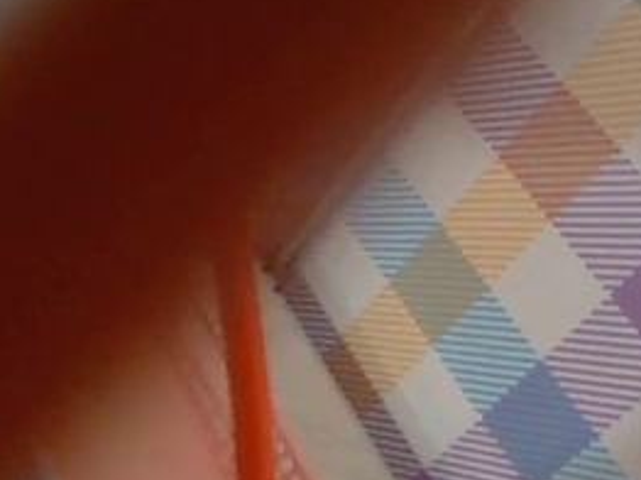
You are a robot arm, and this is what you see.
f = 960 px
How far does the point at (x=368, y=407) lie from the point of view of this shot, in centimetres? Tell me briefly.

I'd say 100.5 centimeters.

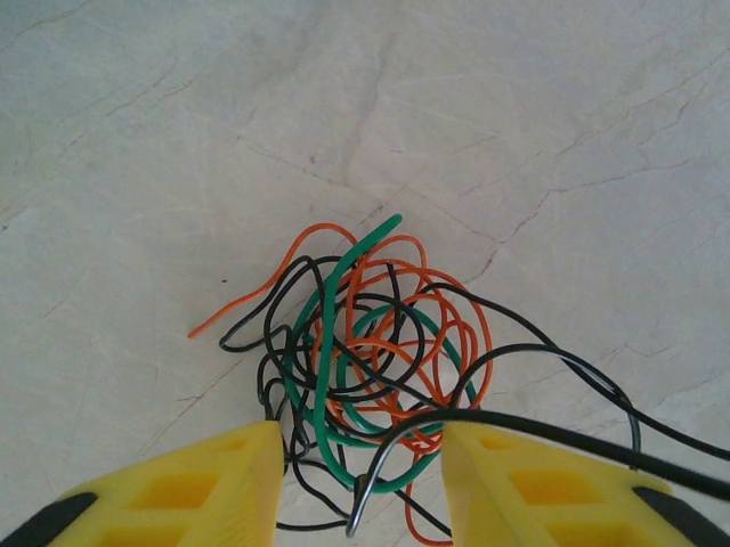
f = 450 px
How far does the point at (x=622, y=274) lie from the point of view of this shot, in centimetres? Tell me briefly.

I'd say 21.4 centimeters.

